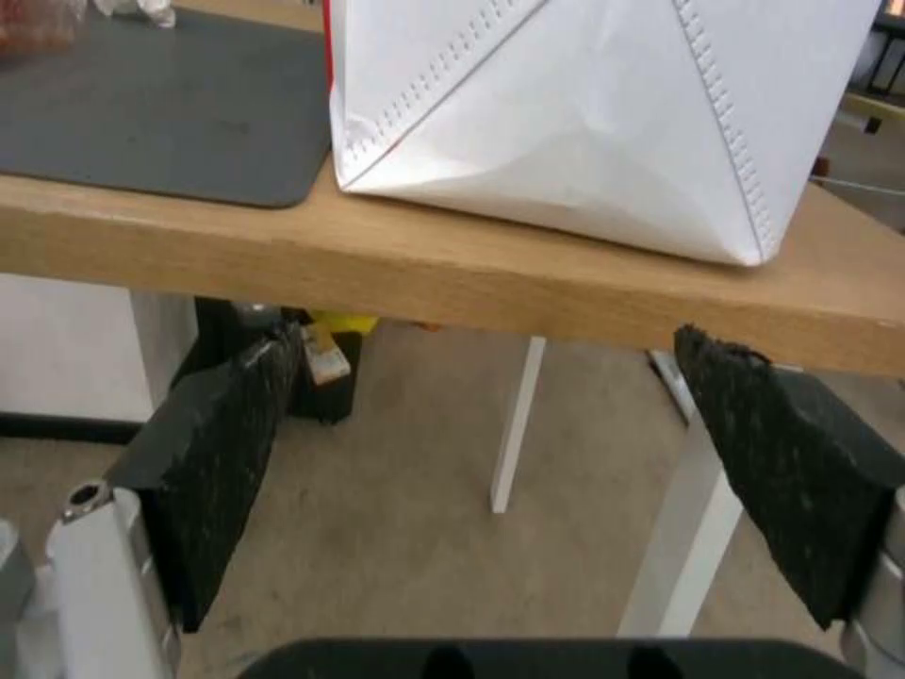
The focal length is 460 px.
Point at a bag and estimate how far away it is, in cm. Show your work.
Pixel: (658, 124)
Edges: (333, 132), (825, 132)
Size in pixels = 825 - 333 = 492 px
True size ≈ 20.7 cm
Distance from the camera = focal length · true size / size in pixels = 460 · 20.7 / 492 = 19.4 cm
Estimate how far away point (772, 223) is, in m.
0.198
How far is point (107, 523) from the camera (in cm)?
6.7
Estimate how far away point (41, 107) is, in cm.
22.6
